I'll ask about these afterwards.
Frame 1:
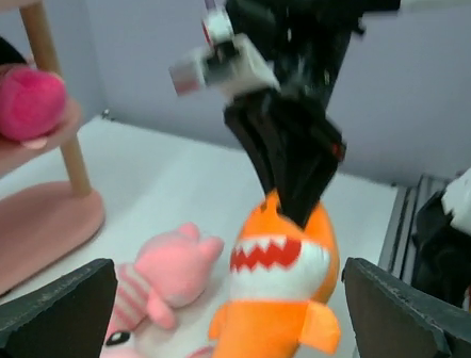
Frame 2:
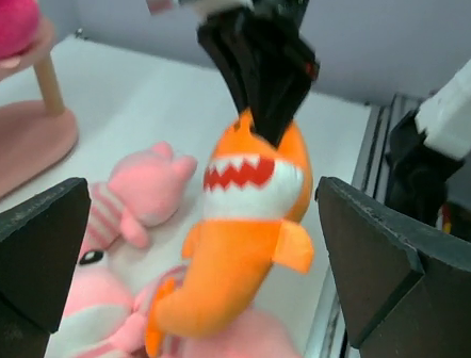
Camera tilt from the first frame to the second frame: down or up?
down
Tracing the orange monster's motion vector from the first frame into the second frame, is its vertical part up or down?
up
